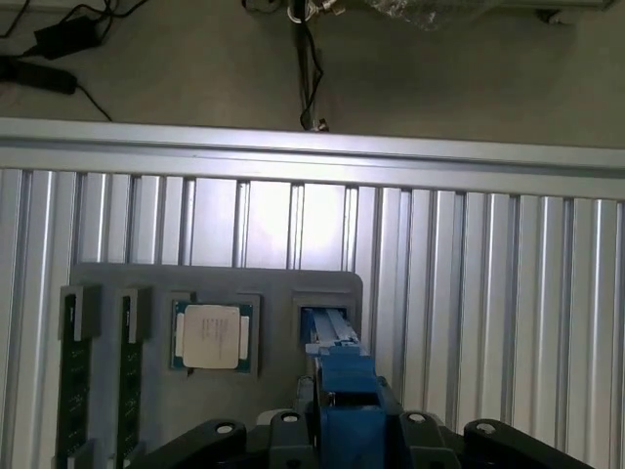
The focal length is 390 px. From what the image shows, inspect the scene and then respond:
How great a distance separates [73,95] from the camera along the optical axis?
1.129 m

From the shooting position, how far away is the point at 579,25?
116.4 centimetres

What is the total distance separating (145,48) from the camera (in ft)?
3.732

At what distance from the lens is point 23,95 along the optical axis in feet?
3.703

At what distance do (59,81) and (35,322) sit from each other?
3.685ft

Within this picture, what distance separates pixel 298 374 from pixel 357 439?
6.35 inches

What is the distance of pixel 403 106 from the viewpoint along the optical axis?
1.136 meters

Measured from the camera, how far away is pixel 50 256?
0.919 ft

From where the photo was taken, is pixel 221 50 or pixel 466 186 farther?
pixel 221 50

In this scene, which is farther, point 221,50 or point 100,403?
point 221,50

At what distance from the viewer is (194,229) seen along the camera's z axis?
0.281 metres

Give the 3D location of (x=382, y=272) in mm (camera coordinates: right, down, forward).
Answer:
(51, 24, 281)

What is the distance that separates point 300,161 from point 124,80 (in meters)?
1.091

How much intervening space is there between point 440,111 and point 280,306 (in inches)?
41.17

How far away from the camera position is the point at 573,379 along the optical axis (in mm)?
280

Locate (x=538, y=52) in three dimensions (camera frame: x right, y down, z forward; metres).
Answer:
(0.689, -0.568, 1.156)

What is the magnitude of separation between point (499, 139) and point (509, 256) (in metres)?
0.998

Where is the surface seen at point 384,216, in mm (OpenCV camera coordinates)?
(53, -17, 283)

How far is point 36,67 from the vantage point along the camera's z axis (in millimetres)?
1110

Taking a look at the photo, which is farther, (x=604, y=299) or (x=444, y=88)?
(x=444, y=88)

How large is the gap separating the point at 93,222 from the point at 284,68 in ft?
3.268
